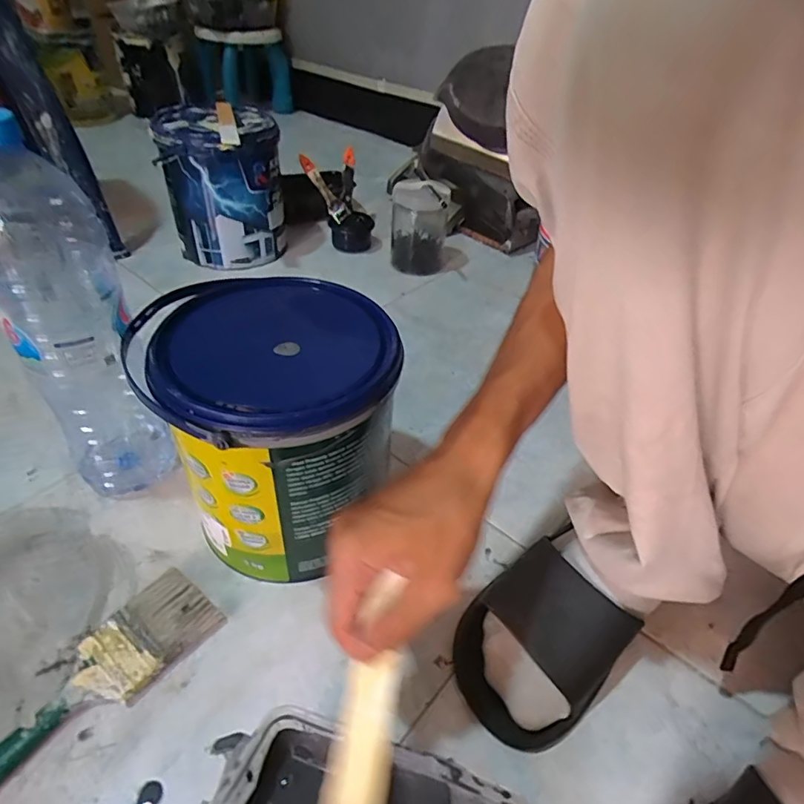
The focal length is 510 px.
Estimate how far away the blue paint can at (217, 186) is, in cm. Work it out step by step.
Endpoints: (219, 102), (219, 270)
Real size ≈ 26.6 cm
Size in pixels = 270 - 102 = 168 px
Distance from the camera = focal length × real size / size in pixels = 510 × 26.6 / 168 = 80.8 cm
